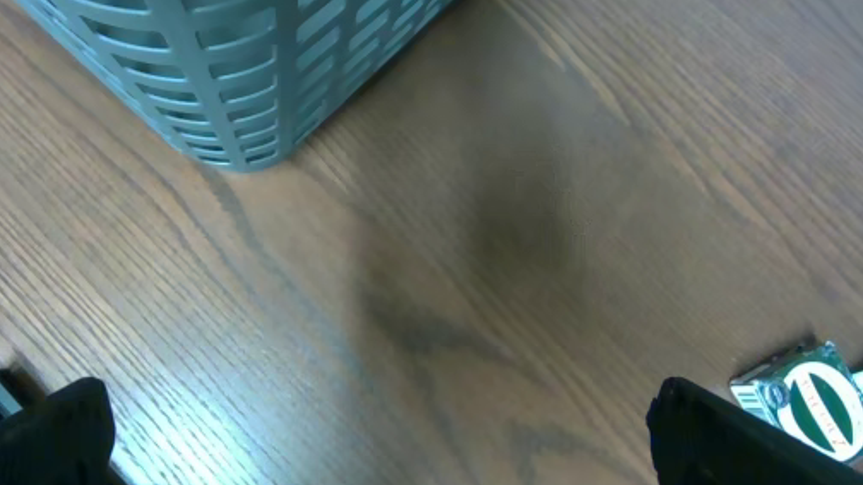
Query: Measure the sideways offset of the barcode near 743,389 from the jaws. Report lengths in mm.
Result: Right 225 millimetres
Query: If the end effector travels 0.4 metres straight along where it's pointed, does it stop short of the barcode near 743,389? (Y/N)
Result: N
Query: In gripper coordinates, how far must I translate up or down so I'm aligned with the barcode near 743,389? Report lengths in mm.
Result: Down 171 millimetres
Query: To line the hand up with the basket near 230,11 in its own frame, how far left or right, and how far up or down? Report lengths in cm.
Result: Left 4 centimetres, then up 5 centimetres
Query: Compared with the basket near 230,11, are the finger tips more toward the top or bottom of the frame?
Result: Bottom
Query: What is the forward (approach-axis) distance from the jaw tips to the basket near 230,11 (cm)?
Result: Approx. 11 centimetres
